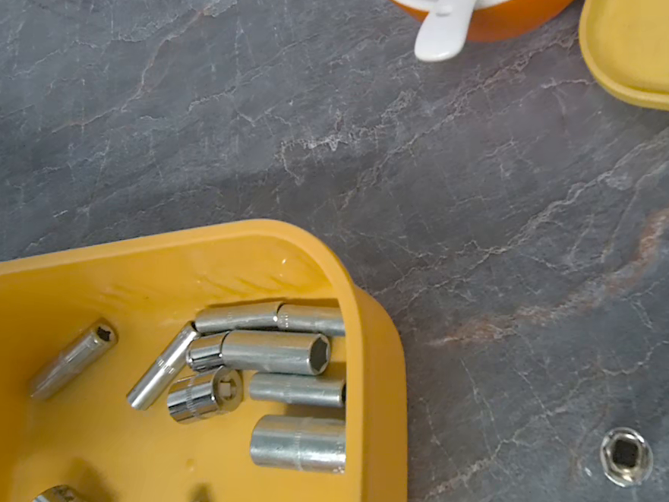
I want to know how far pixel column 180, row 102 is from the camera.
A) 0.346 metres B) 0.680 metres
A) 0.346 metres
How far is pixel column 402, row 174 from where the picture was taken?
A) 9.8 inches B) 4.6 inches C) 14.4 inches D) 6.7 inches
A) 9.8 inches
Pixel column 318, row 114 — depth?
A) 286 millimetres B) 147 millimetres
A) 286 millimetres
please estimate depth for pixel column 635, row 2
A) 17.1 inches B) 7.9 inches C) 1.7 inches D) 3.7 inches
B) 7.9 inches
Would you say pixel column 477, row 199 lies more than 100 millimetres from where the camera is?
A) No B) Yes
B) Yes
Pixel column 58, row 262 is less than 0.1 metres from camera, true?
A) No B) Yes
A) No
